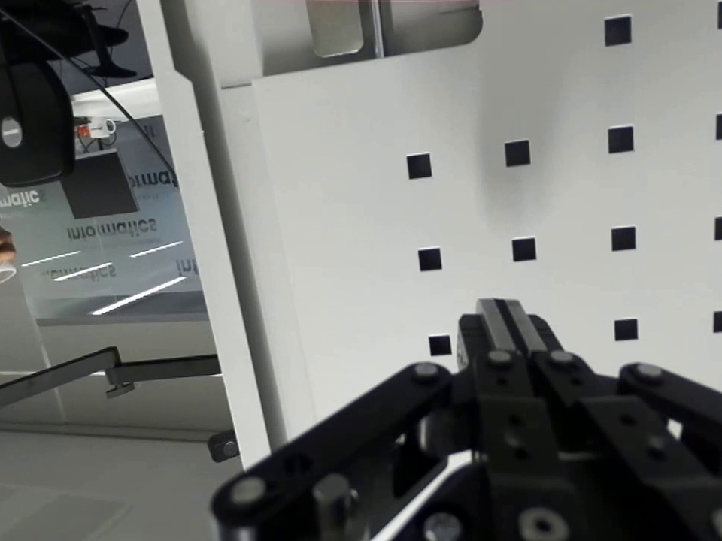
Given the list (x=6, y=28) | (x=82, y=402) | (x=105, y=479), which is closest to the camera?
(x=6, y=28)

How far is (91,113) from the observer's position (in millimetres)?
2638

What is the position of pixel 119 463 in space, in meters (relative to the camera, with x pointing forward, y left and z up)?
(3.378, 1.518, -1.220)

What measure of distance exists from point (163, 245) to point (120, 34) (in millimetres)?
1491

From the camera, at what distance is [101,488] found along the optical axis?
2.953 metres

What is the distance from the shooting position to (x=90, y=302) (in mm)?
4092

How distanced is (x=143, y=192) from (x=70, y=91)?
1132 mm

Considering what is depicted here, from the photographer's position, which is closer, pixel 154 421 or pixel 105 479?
pixel 105 479

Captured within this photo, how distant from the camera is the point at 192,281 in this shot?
3731mm

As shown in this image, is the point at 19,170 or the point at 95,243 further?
the point at 95,243

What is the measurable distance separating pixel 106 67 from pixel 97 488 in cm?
220.9

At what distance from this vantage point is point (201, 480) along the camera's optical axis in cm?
311.7

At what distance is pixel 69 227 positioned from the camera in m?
3.869

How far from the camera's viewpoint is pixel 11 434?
4155 mm

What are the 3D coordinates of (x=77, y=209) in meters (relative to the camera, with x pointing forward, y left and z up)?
(3.572, 1.871, 0.408)

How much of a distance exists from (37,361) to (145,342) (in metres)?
1.214

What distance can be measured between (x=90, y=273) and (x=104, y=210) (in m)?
0.747

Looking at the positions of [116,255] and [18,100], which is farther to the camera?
[116,255]

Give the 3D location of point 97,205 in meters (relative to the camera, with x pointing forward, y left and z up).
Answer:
(3.474, 1.698, 0.422)

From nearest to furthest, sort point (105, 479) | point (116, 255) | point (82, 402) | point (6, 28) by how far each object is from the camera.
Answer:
point (6, 28) < point (105, 479) < point (116, 255) < point (82, 402)

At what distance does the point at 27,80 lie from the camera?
7.374ft

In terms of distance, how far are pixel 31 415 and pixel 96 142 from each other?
2626 millimetres

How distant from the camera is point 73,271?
13.231 feet
